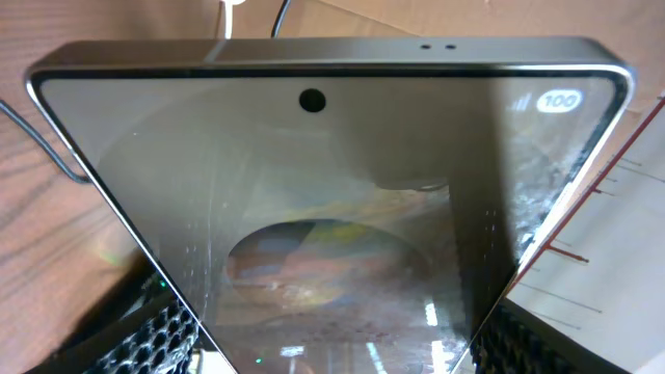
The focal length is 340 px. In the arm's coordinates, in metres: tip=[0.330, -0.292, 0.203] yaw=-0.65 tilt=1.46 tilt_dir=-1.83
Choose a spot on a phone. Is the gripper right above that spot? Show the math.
Phone: at (330, 175)
Where the gripper would land: (331, 307)
Offset right in the image ~ 0.036 m
Offset up in the image ~ 0.031 m
Image right, in the arm's axes = (cos(yaw), sin(yaw)) = (cos(-0.65), sin(-0.65)) = (0.796, -0.605)
Image up, in the arm's axes = (-sin(yaw), cos(yaw)) = (0.605, 0.796)
Move = offset right * image right + offset up * image up = 0.036 * (0.796, -0.605) + 0.031 * (0.605, 0.796) = (0.047, 0.003) m
Goal = tip + move = (0.330, -0.292) + (0.047, 0.003) = (0.377, -0.289) m
Distance to move = sqrt(0.047**2 + 0.003**2) = 0.047 m
Lined up (within 0.02 m)? 0.047 >= 0.02, so no
